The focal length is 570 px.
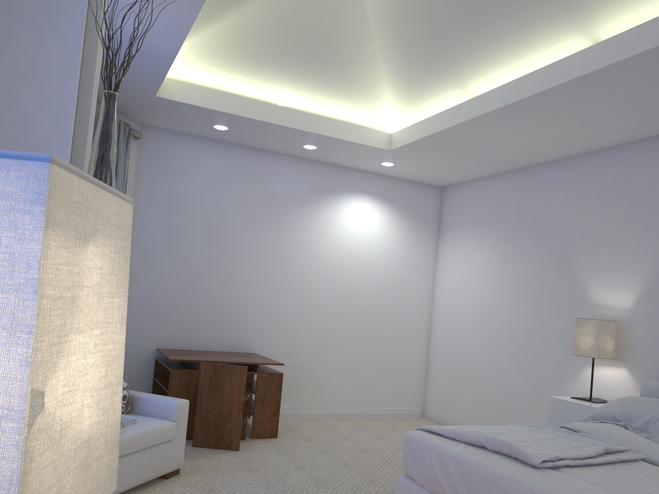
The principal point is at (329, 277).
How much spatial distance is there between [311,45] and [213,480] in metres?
3.12

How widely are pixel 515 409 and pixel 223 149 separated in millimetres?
3470

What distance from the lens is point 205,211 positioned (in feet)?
16.8

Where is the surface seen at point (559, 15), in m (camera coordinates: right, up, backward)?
(1.30, 1.48, -3.21)

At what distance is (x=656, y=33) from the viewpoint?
109 inches

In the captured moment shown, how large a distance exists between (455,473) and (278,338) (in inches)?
122

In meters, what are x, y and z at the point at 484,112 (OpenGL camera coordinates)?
(1.05, 1.13, -3.88)

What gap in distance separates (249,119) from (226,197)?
934 millimetres

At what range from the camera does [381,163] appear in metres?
5.42

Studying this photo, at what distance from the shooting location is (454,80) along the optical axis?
4.15m

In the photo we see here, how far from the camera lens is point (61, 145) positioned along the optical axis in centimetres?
95

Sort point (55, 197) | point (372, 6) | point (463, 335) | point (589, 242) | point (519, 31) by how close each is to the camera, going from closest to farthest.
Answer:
point (55, 197)
point (519, 31)
point (372, 6)
point (589, 242)
point (463, 335)

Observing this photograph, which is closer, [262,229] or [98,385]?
[98,385]

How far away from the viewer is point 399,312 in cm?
600

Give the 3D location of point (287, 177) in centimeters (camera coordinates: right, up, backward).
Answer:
(-40, 96, -546)

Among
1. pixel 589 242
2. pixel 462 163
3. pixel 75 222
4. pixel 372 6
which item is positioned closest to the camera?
pixel 75 222

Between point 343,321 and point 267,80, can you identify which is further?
point 343,321

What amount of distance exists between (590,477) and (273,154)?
402 centimetres

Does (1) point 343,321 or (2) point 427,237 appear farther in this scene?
(2) point 427,237

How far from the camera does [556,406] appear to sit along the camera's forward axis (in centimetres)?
403

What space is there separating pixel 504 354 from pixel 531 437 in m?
2.38

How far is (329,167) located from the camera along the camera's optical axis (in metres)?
5.65

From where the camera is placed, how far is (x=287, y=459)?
401 cm
